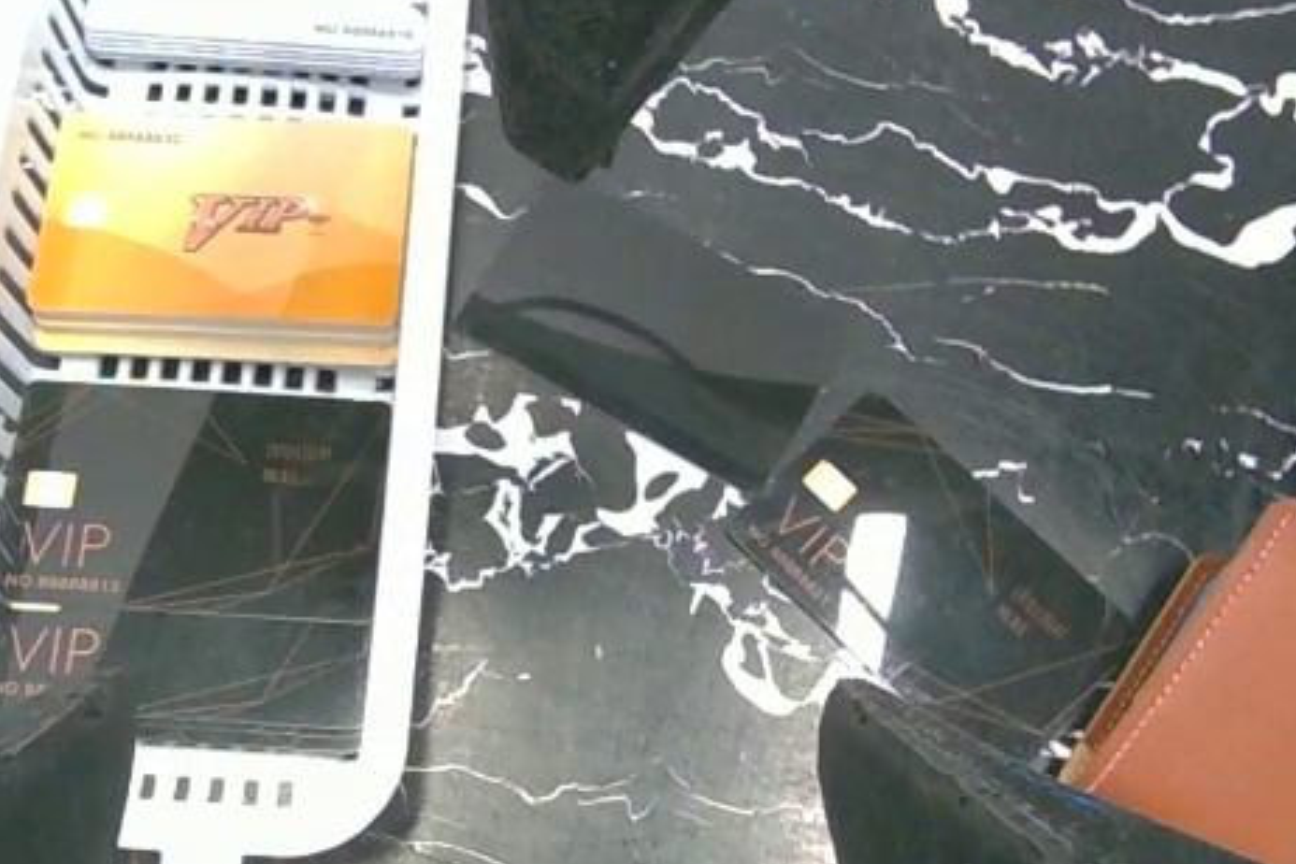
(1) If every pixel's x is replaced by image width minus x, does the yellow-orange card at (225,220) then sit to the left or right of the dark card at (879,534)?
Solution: right
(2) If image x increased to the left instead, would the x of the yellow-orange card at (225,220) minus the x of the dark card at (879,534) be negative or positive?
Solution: positive
